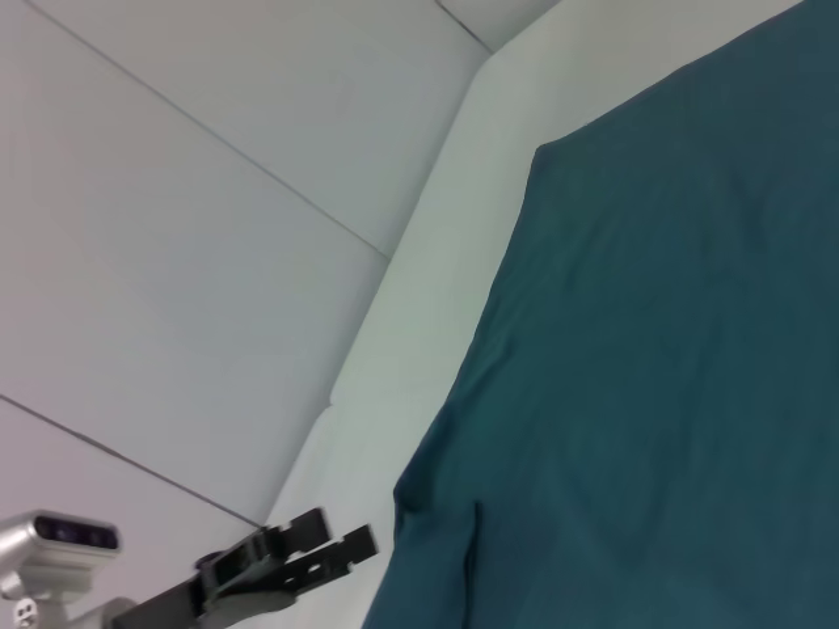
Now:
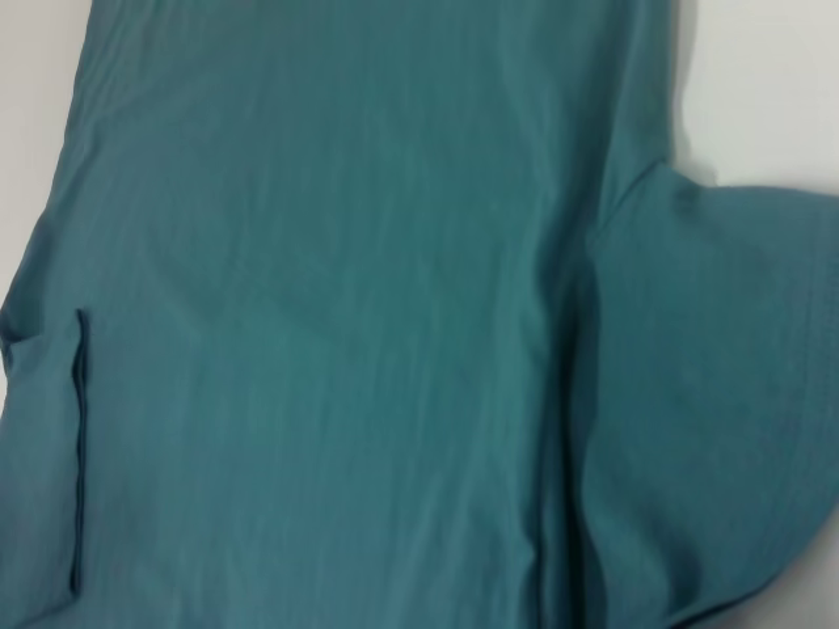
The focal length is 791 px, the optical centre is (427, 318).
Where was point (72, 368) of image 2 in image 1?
[465, 556]
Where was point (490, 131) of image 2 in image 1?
out of view
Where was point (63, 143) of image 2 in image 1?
[473, 339]
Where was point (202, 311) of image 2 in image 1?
[613, 551]
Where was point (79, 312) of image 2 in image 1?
[476, 505]
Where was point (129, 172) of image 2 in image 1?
[541, 386]
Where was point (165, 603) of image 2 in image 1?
out of view
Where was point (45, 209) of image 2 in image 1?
[449, 394]
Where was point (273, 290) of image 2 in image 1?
[703, 560]
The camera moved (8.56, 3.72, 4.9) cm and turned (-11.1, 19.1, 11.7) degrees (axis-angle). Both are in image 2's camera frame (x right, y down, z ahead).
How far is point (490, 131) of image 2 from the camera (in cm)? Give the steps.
In image 1: out of view, so can't triangulate
Estimated depth: about 31.3 cm
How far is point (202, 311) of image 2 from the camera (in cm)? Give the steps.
In image 1: (613, 551)
Lens distortion: small
With the camera's turn undone = (613, 551) rotated by (11.1, -19.1, -11.7) degrees = (370, 374)
Shift in x = 370 - 202 = 168 px
Pixels from centre = 370 - 427 = -57 px
Depth = (focal length * move right - pixels from centre * move ahead) / shift = (791 * 8.56 - (-57) * 4.9) / 168 = (6770.96 - (-279.3)) / 168 = 7050.26 / 168 = 42.0 cm
